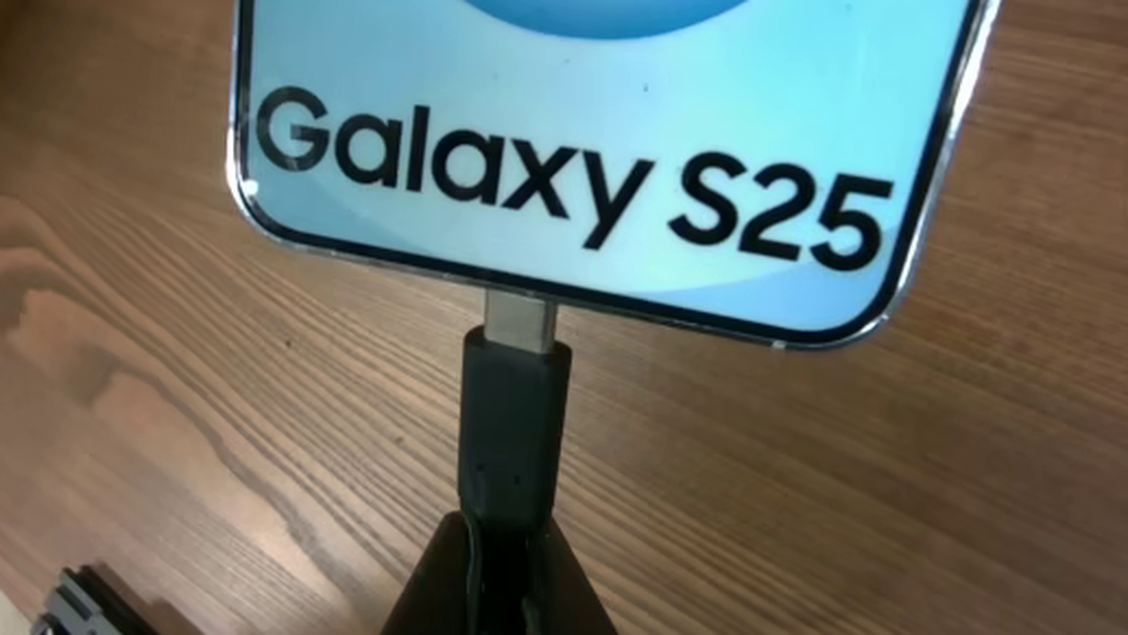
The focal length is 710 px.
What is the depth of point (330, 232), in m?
0.078
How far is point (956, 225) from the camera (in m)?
0.328
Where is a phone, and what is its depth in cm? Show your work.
Position in the image: (603, 101)
Endpoints: (230, 121), (958, 121)
Size in the image = 958 - 230 = 728 px
Physical size: about 7.2 cm
Depth = focal length * physical size / size in the image = 710 * 7.2 / 728 = 7.0 cm
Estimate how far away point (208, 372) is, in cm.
47.5
